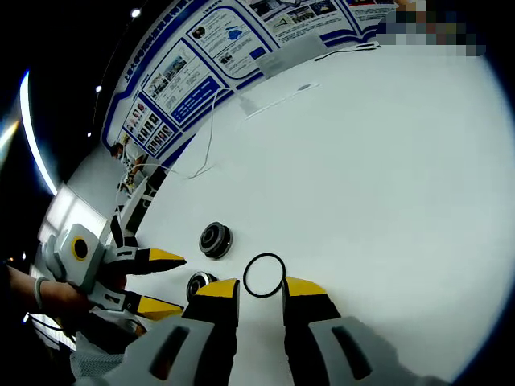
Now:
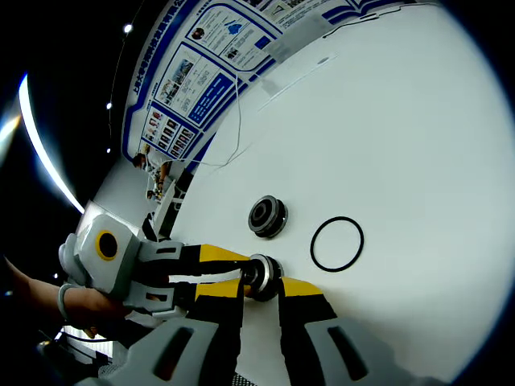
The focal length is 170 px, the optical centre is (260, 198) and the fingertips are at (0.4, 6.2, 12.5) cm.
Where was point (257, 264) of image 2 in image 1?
[201, 280]
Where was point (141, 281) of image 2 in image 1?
[102, 283]
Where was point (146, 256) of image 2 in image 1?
[109, 259]
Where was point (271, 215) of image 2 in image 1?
[217, 240]
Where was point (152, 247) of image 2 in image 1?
[113, 252]
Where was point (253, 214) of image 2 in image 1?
[204, 236]
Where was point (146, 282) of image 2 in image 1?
[106, 285]
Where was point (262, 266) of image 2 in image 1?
[204, 282]
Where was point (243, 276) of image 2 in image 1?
[189, 288]
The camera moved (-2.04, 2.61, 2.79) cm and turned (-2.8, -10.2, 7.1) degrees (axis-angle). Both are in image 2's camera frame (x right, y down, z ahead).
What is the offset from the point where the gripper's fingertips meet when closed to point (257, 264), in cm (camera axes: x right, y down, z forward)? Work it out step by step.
Same point in image 1: (201, 280)
Lens distortion: too large to triangulate
Estimated depth ≈ 14.0 cm
Right of the camera ≈ -0.2 cm
Down from the camera ≈ 5.7 cm
From the fingertips = (right, down, depth) - fingertips = (-0.2, 5.7, 14.0) - (0.4, 6.2, 12.5) = (-0.6, -0.5, 1.5) cm
If I closed now, would that point be between the fingertips? maybe
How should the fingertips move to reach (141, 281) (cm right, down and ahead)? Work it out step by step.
Same point in image 1: (102, 283)
Lens distortion: too large to triangulate
Estimated depth ≈ 13.4 cm
Right of the camera ≈ -12.9 cm
Down from the camera ≈ 8.9 cm
From the fingertips = (right, down, depth) - fingertips = (-12.9, 8.9, 13.4) - (0.4, 6.2, 12.5) = (-13.3, 2.7, 0.9) cm
If I closed now, would that point be between the fingertips? no
